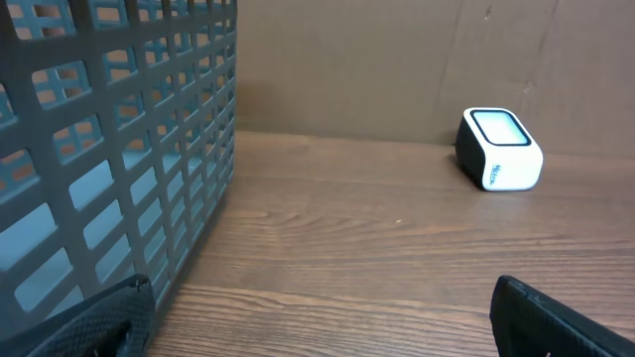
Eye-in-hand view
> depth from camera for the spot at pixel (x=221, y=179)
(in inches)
14.1in
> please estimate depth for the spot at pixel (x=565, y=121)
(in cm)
57.5cm
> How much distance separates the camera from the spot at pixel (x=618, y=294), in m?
0.315m
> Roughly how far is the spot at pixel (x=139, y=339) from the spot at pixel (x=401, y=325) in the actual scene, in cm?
23.8cm
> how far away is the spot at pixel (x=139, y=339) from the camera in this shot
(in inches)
3.4in
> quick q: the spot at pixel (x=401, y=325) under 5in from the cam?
no
